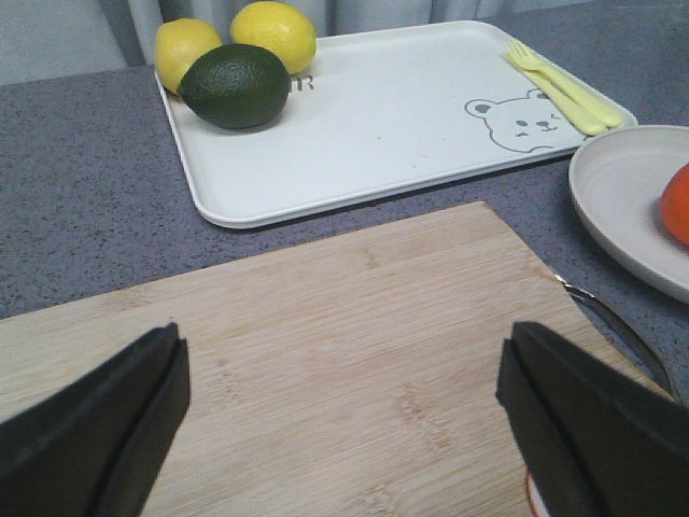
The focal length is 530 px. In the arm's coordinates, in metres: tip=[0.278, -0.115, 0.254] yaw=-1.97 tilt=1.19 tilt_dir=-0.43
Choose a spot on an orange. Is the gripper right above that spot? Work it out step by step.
Orange: pixel (673, 210)
Where the gripper would land: below the image
Offset right in the image: about 0.225 m
Offset up in the image: about 0.206 m
Image right, in the arm's axes = (cos(yaw), sin(yaw)) = (cos(-1.97), sin(-1.97)) = (-0.389, -0.921)
Image up, in the arm's axes = (-sin(yaw), cos(yaw)) = (0.921, -0.389)
Move = offset right * image right + offset up * image up = 0.225 * (-0.389, -0.921) + 0.206 * (0.921, -0.389) = (0.102, -0.287) m
Target = tip + move = (0.278, -0.115) + (0.102, -0.287) = (0.380, -0.402) m
Distance to move = sqrt(0.102^2 + (-0.287)^2) = 0.305 m
Lined up (within 0.02 m)? 0.305 >= 0.02, so no
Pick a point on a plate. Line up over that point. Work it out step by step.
Plate: pixel (620, 171)
Where the gripper would land: below the image
Offset right in the image: about 0.227 m
Offset up in the image: about 0.277 m
Image right, in the arm's axes = (cos(yaw), sin(yaw)) = (cos(-1.97), sin(-1.97)) = (-0.389, -0.921)
Image up, in the arm's axes = (-sin(yaw), cos(yaw)) = (0.921, -0.389)
Move = offset right * image right + offset up * image up = 0.227 * (-0.389, -0.921) + 0.277 * (0.921, -0.389) = (0.167, -0.317) m
Target = tip + move = (0.278, -0.115) + (0.167, -0.317) = (0.445, -0.432) m
Distance to move = sqrt(0.167^2 + (-0.317)^2) = 0.358 m
Already lined up (within 0.02 m)? 0.358 >= 0.02, so no
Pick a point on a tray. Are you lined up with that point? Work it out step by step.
Tray: pixel (398, 110)
Where the gripper would land: below the image
Offset right in the image: about 0.062 m
Offset up in the image: about 0.364 m
Image right, in the arm's axes = (cos(yaw), sin(yaw)) = (cos(-1.97), sin(-1.97)) = (-0.389, -0.921)
Image up, in the arm's axes = (-sin(yaw), cos(yaw)) = (0.921, -0.389)
Move = offset right * image right + offset up * image up = 0.062 * (-0.389, -0.921) + 0.364 * (0.921, -0.389) = (0.311, -0.199) m
Target = tip + move = (0.278, -0.115) + (0.311, -0.199) = (0.589, -0.314) m
Distance to move = sqrt(0.311^2 + (-0.199)^2) = 0.369 m
Lined up (within 0.02 m)? 0.369 >= 0.02, so no
